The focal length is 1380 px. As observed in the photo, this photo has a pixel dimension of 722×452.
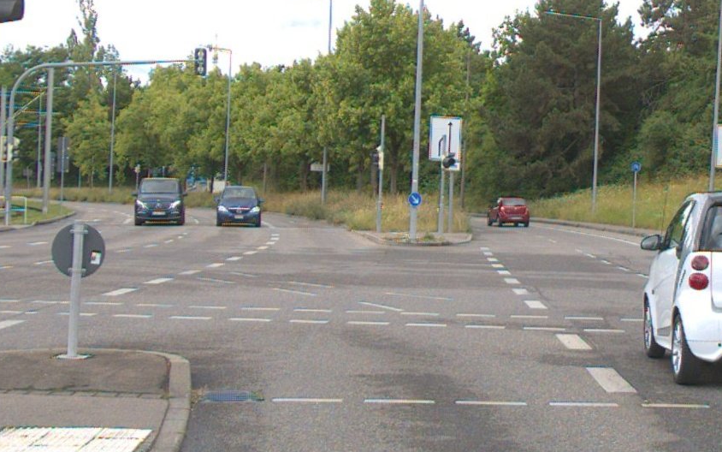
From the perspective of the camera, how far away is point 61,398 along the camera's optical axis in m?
10.0

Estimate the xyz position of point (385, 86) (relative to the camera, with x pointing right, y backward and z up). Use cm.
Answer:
(110, -6165, 596)

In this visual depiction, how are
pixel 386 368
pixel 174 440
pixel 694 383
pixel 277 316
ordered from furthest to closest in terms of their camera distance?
pixel 277 316 → pixel 386 368 → pixel 694 383 → pixel 174 440

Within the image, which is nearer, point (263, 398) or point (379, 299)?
point (263, 398)

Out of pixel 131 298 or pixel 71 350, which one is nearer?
pixel 71 350

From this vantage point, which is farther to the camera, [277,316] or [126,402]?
[277,316]

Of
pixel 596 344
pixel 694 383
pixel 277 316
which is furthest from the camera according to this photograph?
pixel 277 316

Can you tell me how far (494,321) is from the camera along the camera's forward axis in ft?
55.2

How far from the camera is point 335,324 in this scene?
16051mm

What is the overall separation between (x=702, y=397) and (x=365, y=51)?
5302cm

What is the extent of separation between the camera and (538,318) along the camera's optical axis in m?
17.4

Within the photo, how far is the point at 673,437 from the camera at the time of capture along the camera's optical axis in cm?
867

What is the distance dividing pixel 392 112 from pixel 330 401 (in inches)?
2011

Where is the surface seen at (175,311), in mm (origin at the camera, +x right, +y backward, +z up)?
(-2320, -17778, -1024)

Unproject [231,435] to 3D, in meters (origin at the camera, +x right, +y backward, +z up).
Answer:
(-0.80, -8.72, -1.23)

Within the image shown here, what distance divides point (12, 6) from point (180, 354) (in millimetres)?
5044

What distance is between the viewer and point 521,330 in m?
15.6

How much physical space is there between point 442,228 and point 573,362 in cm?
3370

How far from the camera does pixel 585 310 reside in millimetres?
18643

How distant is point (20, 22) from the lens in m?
8.13

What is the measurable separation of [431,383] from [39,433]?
138 inches

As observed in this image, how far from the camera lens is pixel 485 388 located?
35.7 feet

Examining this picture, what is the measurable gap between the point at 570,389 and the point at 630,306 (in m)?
9.01
